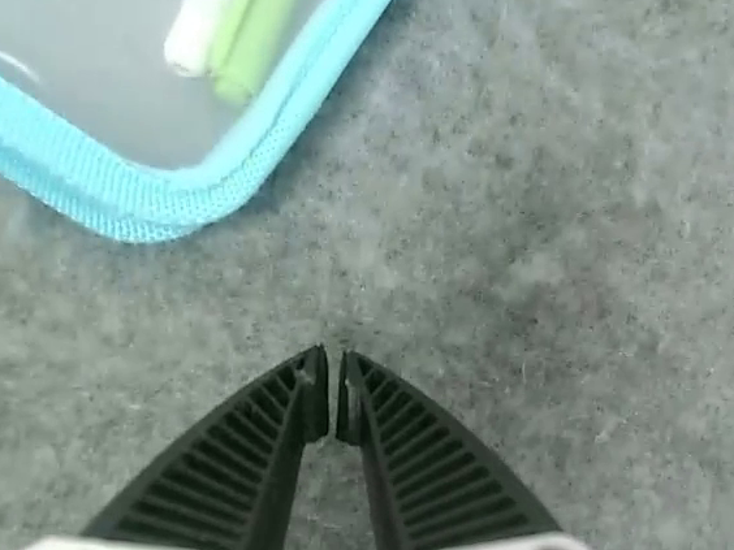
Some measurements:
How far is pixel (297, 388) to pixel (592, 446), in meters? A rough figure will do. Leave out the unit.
0.09
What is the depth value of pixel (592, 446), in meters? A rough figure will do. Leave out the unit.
0.16
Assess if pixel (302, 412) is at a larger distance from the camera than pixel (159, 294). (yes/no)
no
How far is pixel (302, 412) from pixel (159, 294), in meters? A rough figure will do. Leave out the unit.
0.05
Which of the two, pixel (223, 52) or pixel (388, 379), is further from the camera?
pixel (223, 52)
